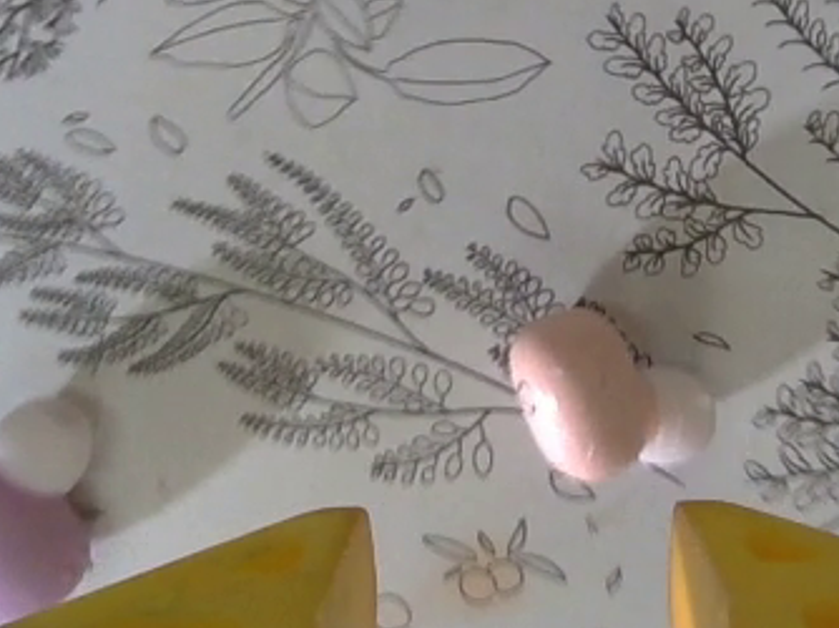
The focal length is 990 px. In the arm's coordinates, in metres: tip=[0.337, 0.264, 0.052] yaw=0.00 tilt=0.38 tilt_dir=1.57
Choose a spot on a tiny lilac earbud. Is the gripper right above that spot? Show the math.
Tiny lilac earbud: at (6, 531)
Spot straight below the gripper: (520, 431)
Gap right in the image ≈ -0.063 m
Gap up in the image ≈ -0.008 m
Image right, in the arm's axes = (cos(yaw), sin(yaw)) = (cos(0.00), sin(0.00)) = (1.000, 0.000)
Image up, in the arm's axes = (-sin(yaw), cos(yaw)) = (0.000, 1.000)
Move = gap right × image right + gap up × image up = -0.063 × (1.000, 0.000) + (-0.008) × (0.000, 1.000) = (-0.063, -0.008) m
New position = tip + move = (0.337, 0.264) + (-0.063, -0.008) = (0.274, 0.256) m
Length of the move = √((-0.063)² + (-0.008)²) = 0.064 m
Lined up (within 0.02 m)? 0.064 ≥ 0.02, so no
